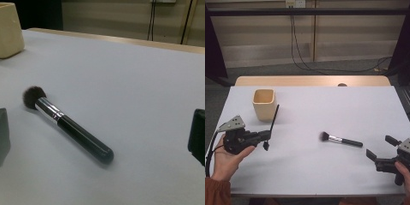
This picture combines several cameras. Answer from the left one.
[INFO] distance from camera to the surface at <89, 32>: 1.697 m
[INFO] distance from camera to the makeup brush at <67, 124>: 0.213 m
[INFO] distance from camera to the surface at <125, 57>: 0.398 m
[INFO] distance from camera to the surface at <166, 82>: 0.314 m
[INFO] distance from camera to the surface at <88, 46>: 0.460 m
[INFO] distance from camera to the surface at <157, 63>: 0.371 m
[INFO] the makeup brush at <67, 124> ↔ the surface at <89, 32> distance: 1.632 m
